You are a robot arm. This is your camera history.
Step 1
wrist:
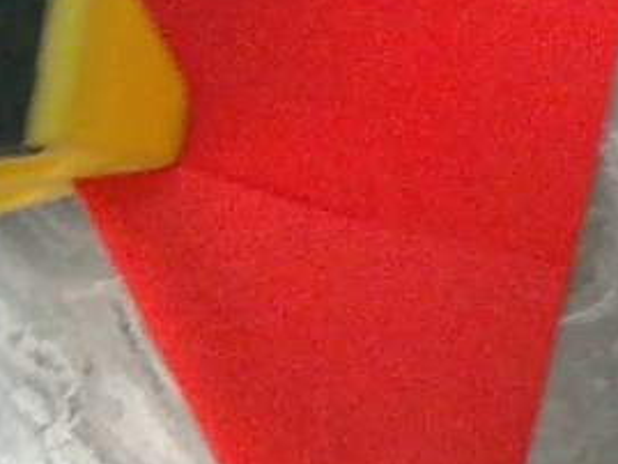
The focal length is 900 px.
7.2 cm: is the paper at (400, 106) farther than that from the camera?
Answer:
Yes.
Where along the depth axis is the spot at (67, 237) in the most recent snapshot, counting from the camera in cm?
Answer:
18.4 cm.
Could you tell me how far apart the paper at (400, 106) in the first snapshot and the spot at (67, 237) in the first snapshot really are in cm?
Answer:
7.1 cm.
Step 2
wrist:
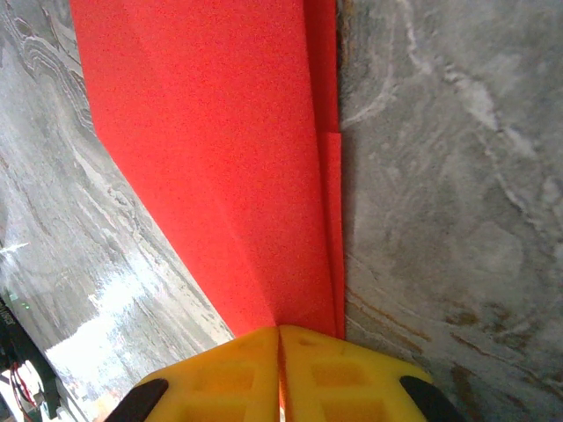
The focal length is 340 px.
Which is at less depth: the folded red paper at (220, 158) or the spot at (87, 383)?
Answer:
The folded red paper at (220, 158).
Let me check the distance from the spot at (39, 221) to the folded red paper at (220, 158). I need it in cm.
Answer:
17.5 cm.
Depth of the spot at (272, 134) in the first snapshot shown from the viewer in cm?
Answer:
16.9 cm.
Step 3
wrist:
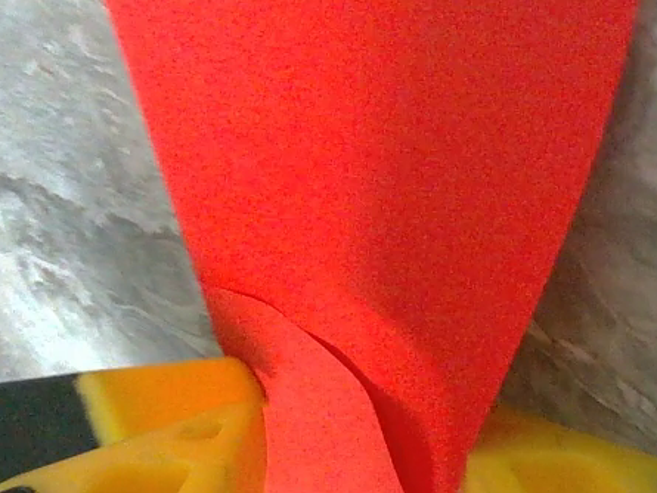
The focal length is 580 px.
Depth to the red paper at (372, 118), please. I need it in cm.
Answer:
8.4 cm.
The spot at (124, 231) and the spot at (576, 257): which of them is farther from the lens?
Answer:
The spot at (124, 231).
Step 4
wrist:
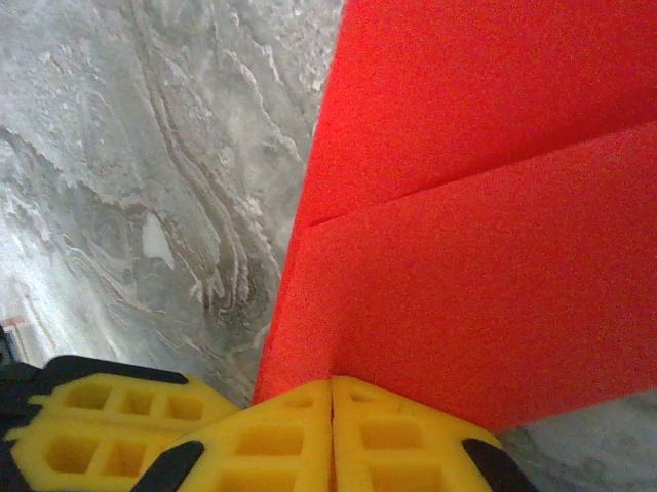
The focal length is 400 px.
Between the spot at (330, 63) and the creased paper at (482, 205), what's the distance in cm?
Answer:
4.1 cm.
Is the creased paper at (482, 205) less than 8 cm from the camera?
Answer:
Yes.
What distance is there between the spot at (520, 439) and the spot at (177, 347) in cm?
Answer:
11.7 cm.
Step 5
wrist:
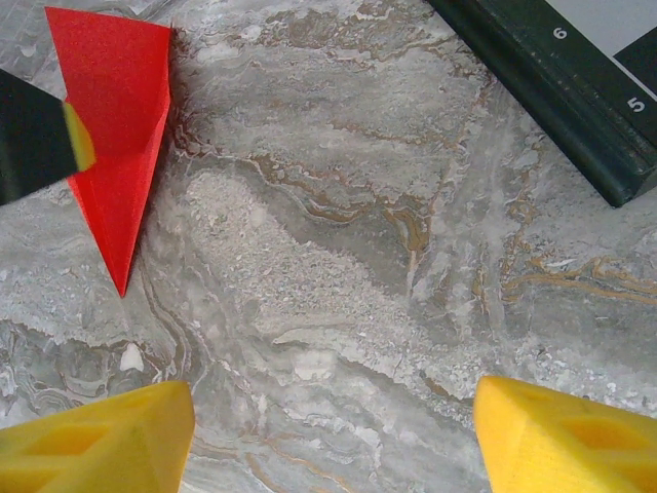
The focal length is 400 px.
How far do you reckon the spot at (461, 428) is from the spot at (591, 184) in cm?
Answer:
11.9 cm.
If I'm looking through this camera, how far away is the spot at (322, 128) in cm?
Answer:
23.5 cm.
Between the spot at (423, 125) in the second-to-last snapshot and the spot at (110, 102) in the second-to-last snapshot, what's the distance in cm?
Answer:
12.5 cm.
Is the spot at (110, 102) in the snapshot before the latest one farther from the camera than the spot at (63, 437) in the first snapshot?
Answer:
No.
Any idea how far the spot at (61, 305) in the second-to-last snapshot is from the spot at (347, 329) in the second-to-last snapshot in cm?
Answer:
22.3 cm.
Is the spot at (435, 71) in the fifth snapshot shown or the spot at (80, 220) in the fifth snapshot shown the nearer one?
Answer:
The spot at (435, 71) in the fifth snapshot shown.
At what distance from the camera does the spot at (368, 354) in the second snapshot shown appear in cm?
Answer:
7.2 cm.
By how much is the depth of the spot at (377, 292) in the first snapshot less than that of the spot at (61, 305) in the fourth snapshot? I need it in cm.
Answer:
7.7 cm.
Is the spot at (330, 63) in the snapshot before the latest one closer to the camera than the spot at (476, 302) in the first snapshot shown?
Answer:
Yes.
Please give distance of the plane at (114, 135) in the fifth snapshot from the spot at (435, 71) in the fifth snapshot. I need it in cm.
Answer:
21.9 cm.
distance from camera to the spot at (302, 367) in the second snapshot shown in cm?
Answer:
6.7 cm.
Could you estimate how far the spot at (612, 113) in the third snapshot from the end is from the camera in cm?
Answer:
6.3 cm.
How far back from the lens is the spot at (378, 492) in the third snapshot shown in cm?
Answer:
12.3 cm.
